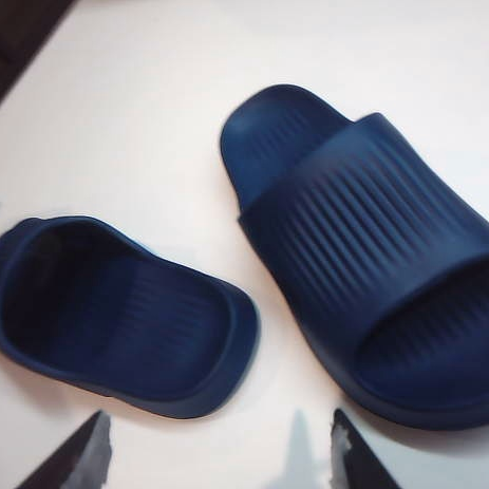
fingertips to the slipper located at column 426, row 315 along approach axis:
12 centimetres
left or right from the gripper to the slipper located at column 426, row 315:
Right
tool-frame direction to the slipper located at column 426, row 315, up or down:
Down
